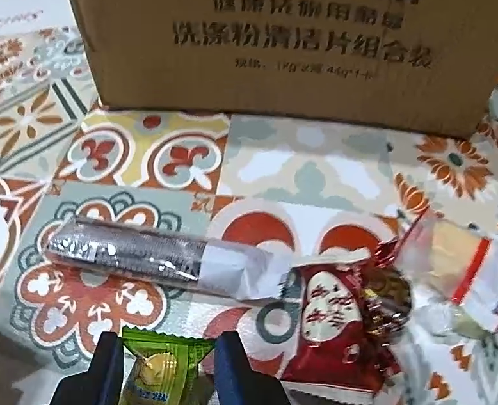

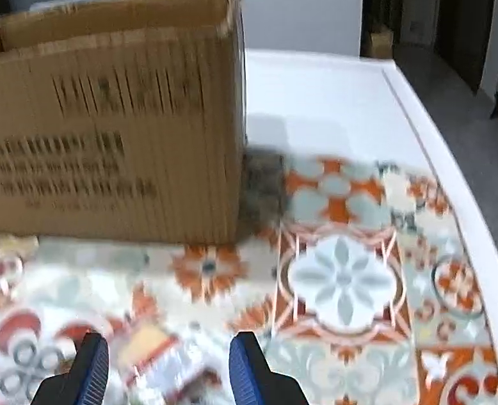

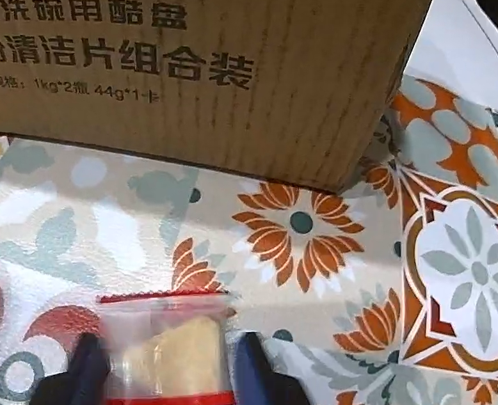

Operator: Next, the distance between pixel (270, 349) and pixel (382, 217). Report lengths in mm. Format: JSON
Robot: {"value_mm": 79}
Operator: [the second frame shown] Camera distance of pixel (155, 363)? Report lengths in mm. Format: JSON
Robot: {"value_mm": 189}
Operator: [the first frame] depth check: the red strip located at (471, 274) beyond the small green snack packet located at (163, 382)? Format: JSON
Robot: {"value": true}
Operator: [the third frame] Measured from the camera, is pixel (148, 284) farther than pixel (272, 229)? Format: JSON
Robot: {"value": false}
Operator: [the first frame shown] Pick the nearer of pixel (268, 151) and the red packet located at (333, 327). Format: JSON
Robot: {"value": "red packet located at (333, 327)"}
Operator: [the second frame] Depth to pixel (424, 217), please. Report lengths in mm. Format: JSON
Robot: {"value_mm": 305}
